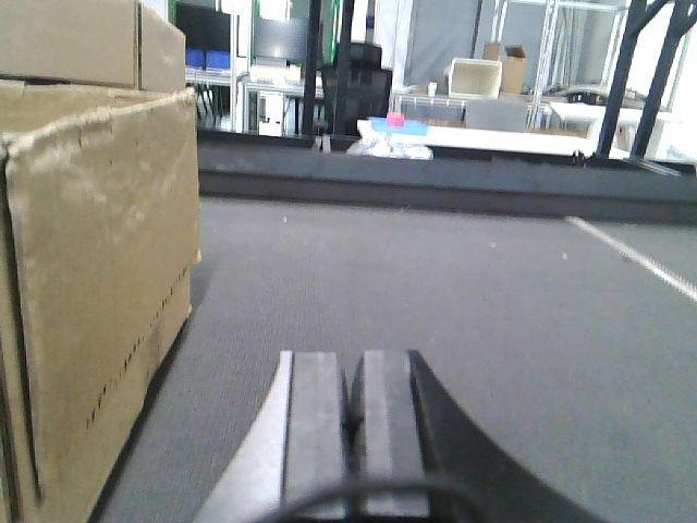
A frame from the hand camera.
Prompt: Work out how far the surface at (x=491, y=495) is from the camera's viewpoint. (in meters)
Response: 0.07 m

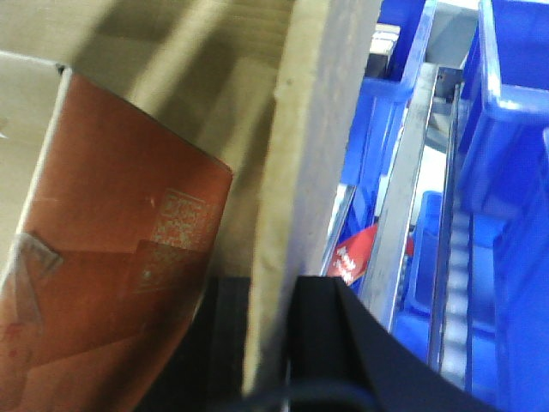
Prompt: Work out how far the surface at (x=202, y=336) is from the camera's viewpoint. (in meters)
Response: 0.09 m

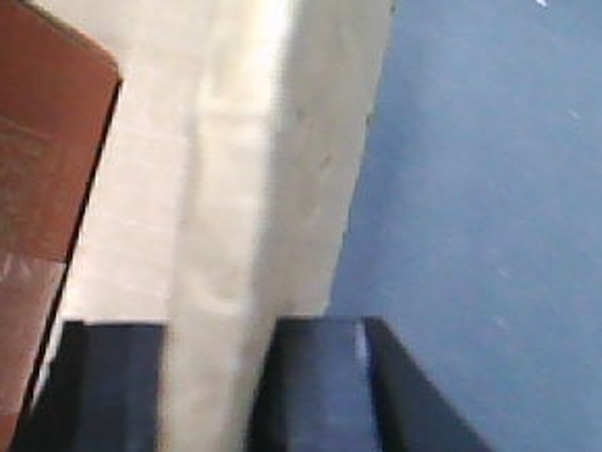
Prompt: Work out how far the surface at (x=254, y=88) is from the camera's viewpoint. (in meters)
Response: 0.09 m

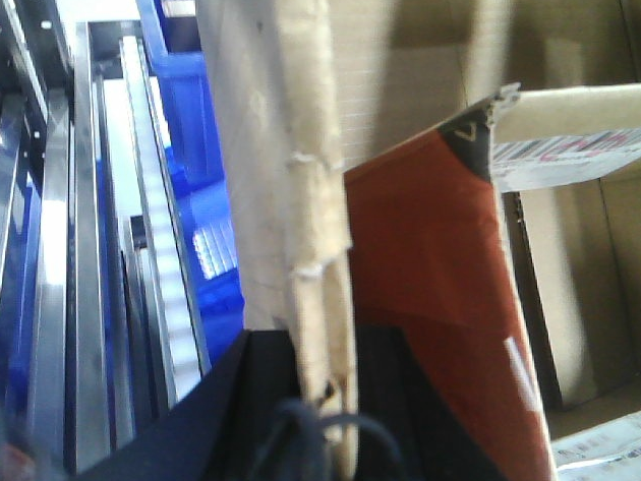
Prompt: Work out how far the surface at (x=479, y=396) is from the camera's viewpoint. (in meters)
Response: 0.15 m

